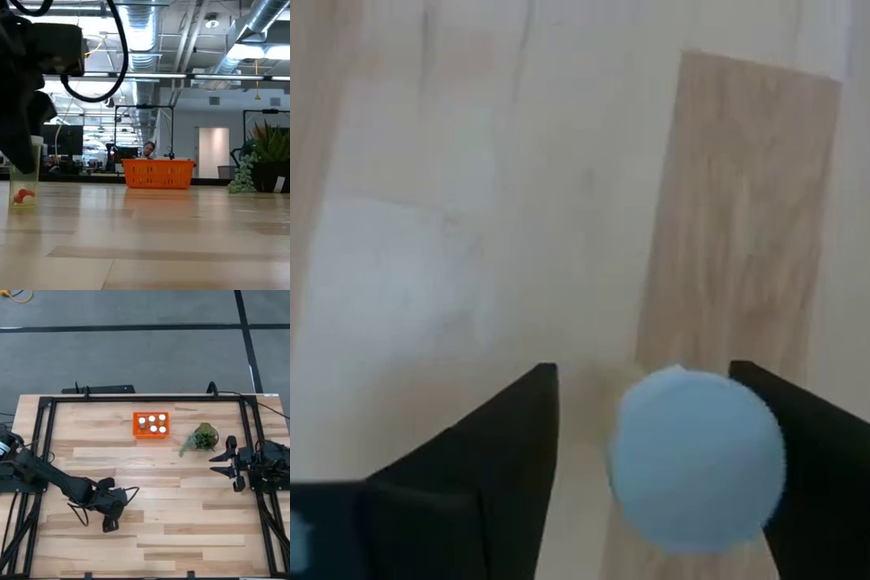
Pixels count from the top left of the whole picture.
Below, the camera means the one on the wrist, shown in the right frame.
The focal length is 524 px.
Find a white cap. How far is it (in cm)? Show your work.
Position in the image: (696, 461)
Endpoints: (610, 460), (785, 460)
Span in the image = 785 − 610 = 175 px
True span ≈ 2.6 cm
Distance = focal length × true span ÷ span in the image = 524 × 2.6 ÷ 175 = 7.8 cm
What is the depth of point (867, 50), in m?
0.148
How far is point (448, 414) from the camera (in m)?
0.134
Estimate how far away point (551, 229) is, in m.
0.139
